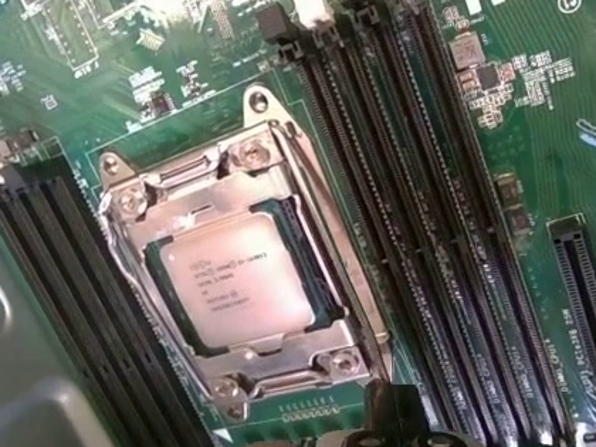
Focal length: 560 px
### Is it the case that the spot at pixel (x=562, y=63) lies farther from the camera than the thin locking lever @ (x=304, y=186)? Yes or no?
no

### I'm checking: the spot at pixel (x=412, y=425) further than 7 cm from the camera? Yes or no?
yes

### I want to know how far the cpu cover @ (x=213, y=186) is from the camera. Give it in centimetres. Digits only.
16.4

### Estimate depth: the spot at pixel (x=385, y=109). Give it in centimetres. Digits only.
14.4

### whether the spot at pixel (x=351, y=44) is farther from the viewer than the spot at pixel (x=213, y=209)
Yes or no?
no

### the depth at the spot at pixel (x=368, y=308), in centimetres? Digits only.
16.6

